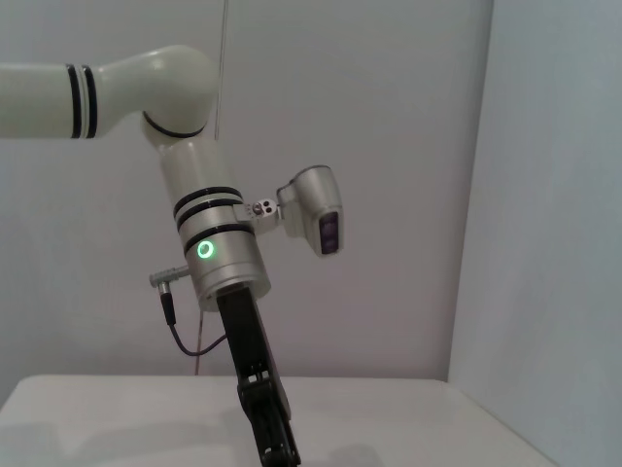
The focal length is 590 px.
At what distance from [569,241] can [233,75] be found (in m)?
0.446

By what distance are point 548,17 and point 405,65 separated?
0.185 metres

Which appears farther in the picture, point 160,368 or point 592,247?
point 160,368

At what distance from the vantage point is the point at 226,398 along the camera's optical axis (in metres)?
0.742

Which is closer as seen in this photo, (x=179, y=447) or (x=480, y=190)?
(x=179, y=447)

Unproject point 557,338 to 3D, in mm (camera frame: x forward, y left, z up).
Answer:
(647, -261, -112)

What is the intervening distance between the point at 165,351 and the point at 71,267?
16.3cm

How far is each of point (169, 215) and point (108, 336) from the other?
176 millimetres

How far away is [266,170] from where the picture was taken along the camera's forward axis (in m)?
0.781

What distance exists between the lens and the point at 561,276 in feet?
2.123

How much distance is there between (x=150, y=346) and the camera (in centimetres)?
78.6

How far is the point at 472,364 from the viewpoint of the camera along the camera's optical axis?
804mm

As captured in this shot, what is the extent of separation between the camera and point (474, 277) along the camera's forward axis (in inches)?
32.00

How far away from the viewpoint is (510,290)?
0.732 metres

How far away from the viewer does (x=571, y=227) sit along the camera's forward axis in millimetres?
637

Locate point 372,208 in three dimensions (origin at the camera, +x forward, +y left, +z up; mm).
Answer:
(822, -77, 37)

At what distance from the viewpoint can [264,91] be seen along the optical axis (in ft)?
2.503

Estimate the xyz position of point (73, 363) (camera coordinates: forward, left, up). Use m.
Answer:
(0.767, 0.315, -0.165)

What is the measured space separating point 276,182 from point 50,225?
287 millimetres

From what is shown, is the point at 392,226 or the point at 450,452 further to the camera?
the point at 392,226

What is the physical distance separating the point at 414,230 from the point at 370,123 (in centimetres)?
16.4
